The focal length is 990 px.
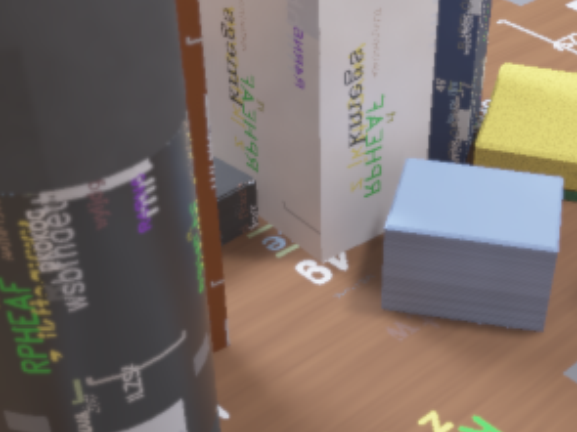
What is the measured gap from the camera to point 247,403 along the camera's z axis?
0.388 metres

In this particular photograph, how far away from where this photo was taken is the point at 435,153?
0.525m

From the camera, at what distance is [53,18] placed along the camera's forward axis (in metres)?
0.220

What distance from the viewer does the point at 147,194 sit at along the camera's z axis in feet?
0.837

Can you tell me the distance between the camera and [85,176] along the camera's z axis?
0.790ft

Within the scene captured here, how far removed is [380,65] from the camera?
424mm
